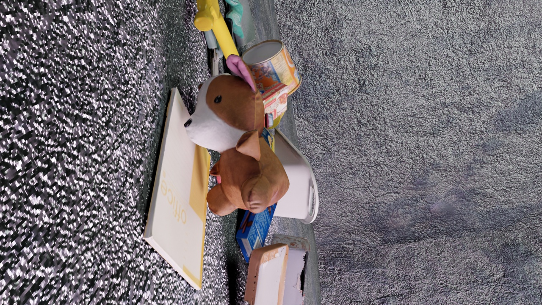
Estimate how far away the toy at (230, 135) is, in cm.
51.5
